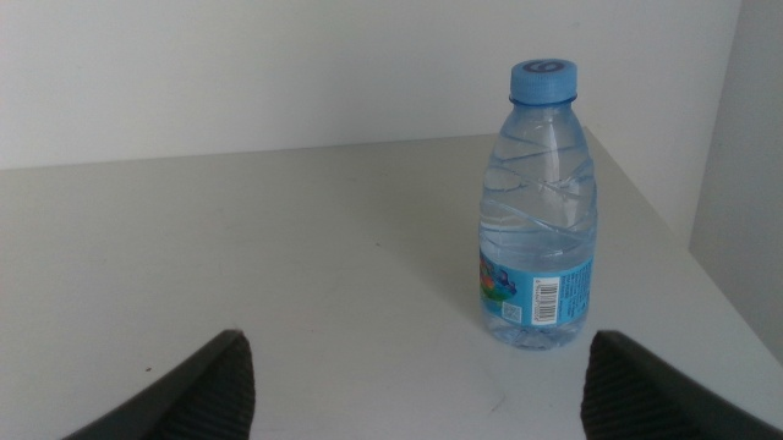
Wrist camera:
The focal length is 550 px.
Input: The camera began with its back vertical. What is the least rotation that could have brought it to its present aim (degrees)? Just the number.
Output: 31
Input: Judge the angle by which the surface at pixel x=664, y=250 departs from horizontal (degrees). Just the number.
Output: 0
